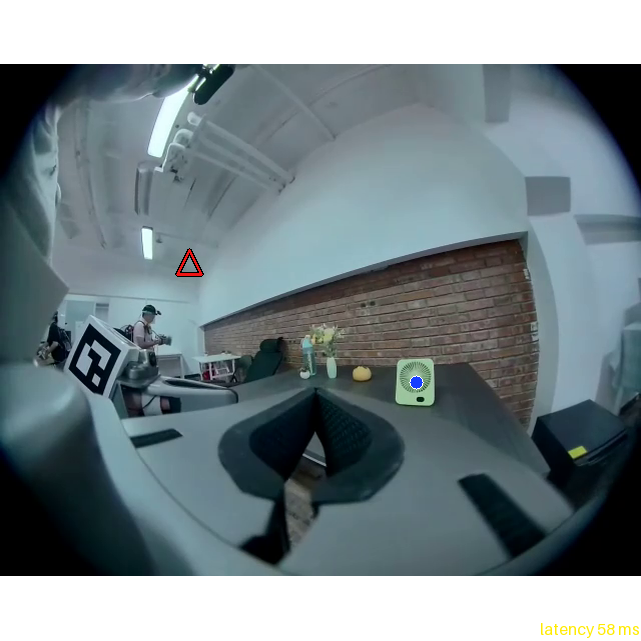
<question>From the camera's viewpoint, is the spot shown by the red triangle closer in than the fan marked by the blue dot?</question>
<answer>No.</answer>
